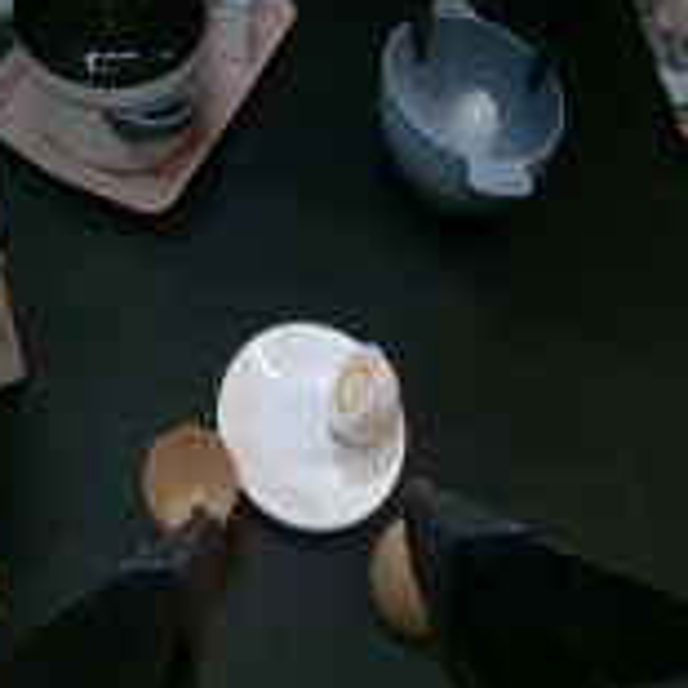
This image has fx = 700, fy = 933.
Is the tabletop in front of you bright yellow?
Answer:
No, the tabletop is very dark, close to black.
Could you estimate how far pixel (636,539) is from the camera? No need to be exact.
Answer:
378 mm from the camera.
I'd like the distance from the camera to the pink tray seen at (126,188). No need to be exact.
Answer:
The pink tray seen at (126,188) sits about 428 mm away.
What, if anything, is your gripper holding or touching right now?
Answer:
My two dark fingertips appear to be touching or right beside two brown, eggshell-like pieces.
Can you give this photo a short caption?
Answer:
Tabletop with dishes and eggshell-like pieces
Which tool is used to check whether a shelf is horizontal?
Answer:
A spirit level
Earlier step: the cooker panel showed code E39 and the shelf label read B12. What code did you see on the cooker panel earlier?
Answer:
The cooker panel showed code E39.
